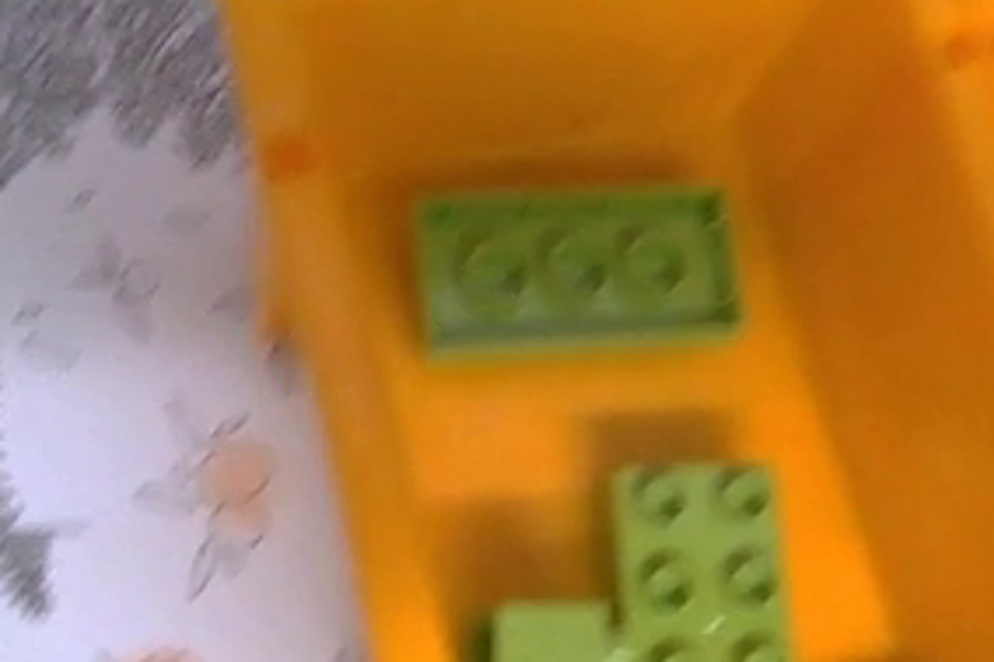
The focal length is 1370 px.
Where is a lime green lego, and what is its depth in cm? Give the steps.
Location: (572, 267)
Endpoints: (421, 276), (733, 265)
Span in the image = √((733 − 421)² + (276 − 265)²) = 312 px
Physical span ≈ 6.4 cm
Distance = focal length × physical span ÷ span in the image = 1370 × 6.4 ÷ 312 = 28.1 cm
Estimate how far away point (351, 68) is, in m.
0.23
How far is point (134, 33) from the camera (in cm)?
27.2
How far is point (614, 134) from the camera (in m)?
0.29
